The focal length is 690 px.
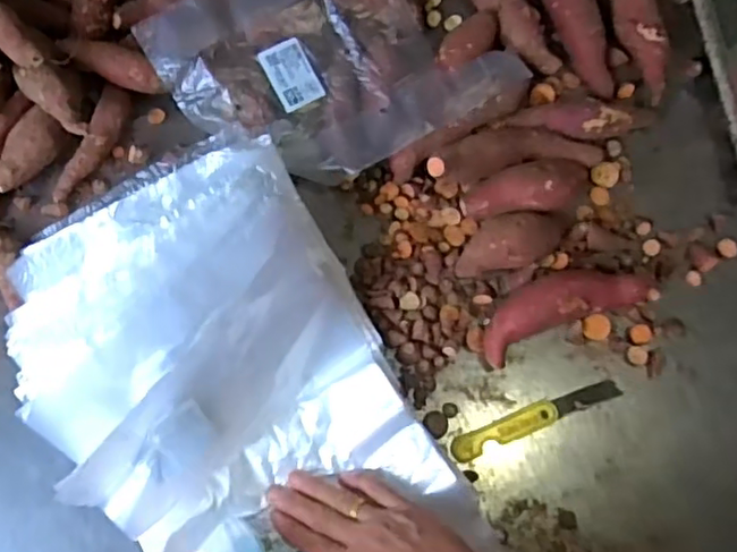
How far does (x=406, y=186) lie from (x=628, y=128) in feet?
0.66

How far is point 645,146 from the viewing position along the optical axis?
2.202ft

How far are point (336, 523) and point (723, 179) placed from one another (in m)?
0.46

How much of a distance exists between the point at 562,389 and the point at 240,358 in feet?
0.89

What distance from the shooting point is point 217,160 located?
513 millimetres

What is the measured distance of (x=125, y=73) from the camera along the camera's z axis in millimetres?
568

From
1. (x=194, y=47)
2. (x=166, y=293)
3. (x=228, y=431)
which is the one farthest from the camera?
(x=194, y=47)

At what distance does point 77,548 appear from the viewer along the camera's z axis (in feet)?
1.66

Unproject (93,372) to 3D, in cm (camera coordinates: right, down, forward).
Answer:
(-18.4, 6.4, 43.9)

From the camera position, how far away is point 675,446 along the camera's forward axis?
0.60m

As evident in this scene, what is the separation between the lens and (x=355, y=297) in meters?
0.57

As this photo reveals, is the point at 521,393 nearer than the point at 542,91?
Yes

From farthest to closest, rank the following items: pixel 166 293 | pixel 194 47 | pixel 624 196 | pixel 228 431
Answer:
pixel 624 196, pixel 194 47, pixel 228 431, pixel 166 293

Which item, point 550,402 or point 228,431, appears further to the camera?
point 550,402

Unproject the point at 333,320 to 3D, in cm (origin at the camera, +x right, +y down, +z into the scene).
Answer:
(-3.0, 3.4, 54.3)

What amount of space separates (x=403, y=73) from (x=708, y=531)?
17.54 inches

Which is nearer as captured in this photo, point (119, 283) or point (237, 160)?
point (119, 283)

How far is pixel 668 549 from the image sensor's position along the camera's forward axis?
0.58 meters

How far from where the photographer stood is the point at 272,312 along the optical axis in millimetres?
479

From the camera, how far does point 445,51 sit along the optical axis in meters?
0.63

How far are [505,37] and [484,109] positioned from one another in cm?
9.1

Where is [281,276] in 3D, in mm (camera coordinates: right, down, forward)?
(-61, 0, 468)

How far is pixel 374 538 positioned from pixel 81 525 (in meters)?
0.22
